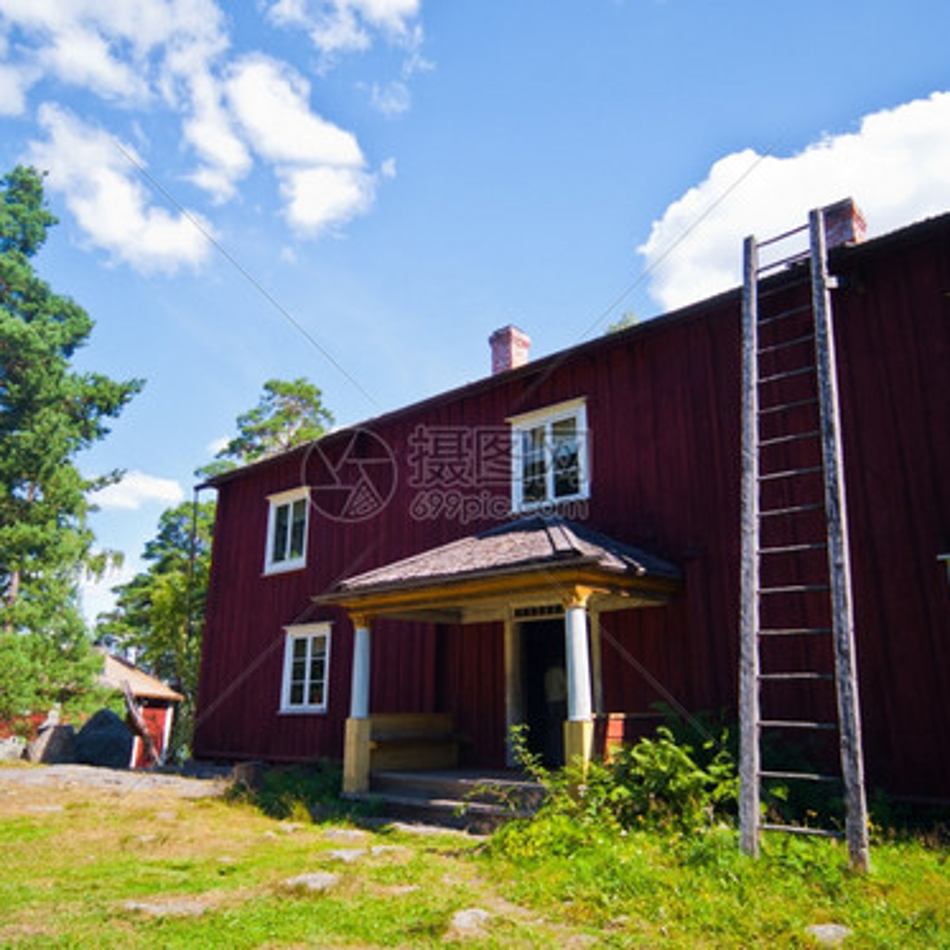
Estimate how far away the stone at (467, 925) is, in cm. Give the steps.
Endpoints: (449, 923), (490, 923)
Physical span ≈ 27.3 cm
Span in pixels = 490 − 449 = 41 px
Focal length ≈ 760 px
Distance from the camera = focal length × physical span / span in pixels = 760 × 27.3 / 41 = 506.0 cm
